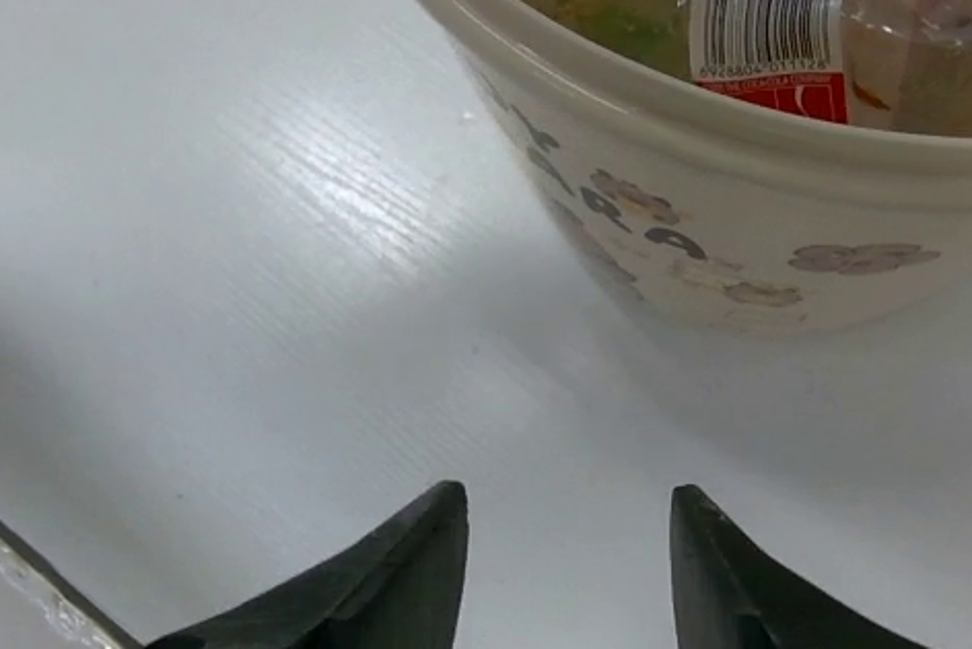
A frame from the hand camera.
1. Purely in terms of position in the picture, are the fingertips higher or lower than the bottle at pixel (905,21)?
The fingertips are lower in the picture.
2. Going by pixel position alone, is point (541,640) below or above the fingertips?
In the frame, point (541,640) is below the fingertips.
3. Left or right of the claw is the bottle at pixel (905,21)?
I'd say right.
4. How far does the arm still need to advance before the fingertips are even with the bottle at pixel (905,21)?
Approximately 6.7 cm.
